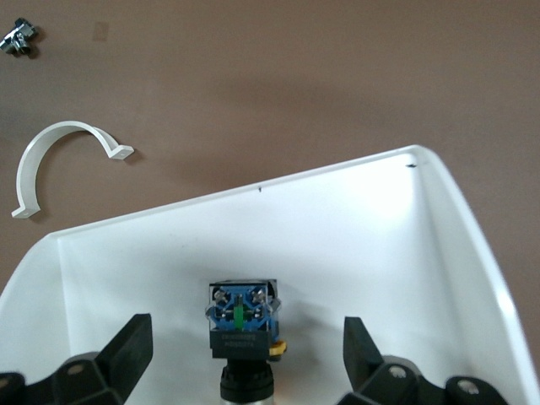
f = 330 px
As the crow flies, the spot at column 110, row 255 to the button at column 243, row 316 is 11.4 centimetres.
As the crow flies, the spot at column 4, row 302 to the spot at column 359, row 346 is 22.0 centimetres.
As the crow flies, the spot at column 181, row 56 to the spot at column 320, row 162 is 24.7 centimetres.
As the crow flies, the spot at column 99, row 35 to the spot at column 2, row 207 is 30.2 centimetres.
